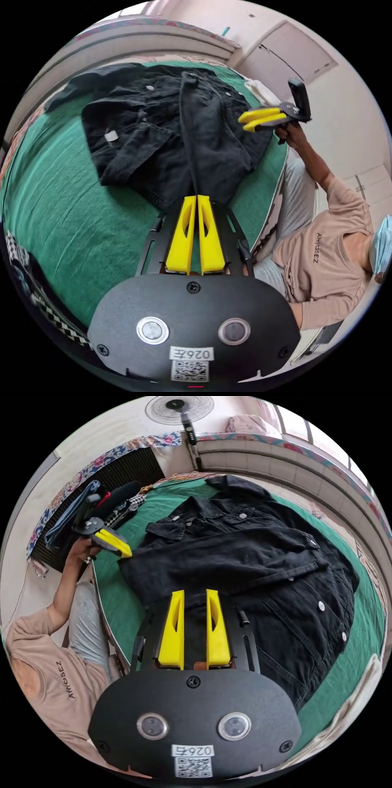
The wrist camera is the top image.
Could you tell me how far apart point <280, 159> and point <220, 98> really are? (Unit: mm)
341mm
Which of point <194, 130> and point <280, 159> is the camera farther from?
Point <280, 159>
Find the depth of point <109, 172>. (Unit: mm)
136mm
Work out how far point <119, 134> is from the camera's viewpoint. (Unit: mm)
173mm
